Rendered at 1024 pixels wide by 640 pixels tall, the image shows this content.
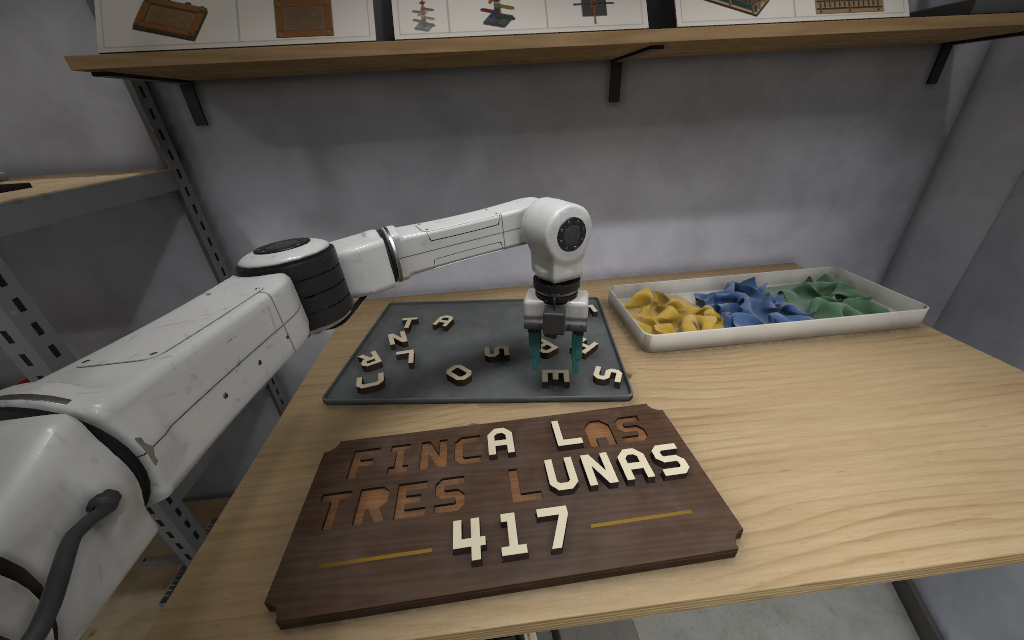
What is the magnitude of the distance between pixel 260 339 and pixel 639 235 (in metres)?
0.948

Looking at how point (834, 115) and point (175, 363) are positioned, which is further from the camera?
point (834, 115)

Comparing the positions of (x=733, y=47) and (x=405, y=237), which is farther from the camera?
(x=733, y=47)

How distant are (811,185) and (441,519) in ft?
3.964

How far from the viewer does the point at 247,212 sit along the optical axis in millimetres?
910

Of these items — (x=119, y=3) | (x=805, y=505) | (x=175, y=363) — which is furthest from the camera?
(x=119, y=3)

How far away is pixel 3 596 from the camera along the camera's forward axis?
131 mm

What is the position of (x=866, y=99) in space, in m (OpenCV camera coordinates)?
(0.864, -0.537, 0.923)

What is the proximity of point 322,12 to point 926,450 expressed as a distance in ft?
3.621

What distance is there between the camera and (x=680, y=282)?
0.949 metres

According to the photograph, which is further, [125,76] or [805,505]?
[125,76]

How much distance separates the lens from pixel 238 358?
278mm

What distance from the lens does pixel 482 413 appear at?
629mm

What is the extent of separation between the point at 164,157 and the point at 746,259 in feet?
4.833

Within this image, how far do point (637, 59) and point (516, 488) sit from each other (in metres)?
0.907

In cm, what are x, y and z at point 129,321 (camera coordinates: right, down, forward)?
(-102.2, 0.4, 101.2)

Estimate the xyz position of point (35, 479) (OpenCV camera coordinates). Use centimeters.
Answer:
(-19.9, 6.7, 15.8)

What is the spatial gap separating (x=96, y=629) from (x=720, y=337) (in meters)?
1.711

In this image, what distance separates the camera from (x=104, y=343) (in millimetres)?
1035

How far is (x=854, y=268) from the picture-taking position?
1154 millimetres

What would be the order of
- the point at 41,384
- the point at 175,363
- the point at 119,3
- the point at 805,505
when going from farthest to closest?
the point at 119,3 → the point at 805,505 → the point at 175,363 → the point at 41,384

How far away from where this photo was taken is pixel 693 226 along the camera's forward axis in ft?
3.405

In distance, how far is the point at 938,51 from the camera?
888mm
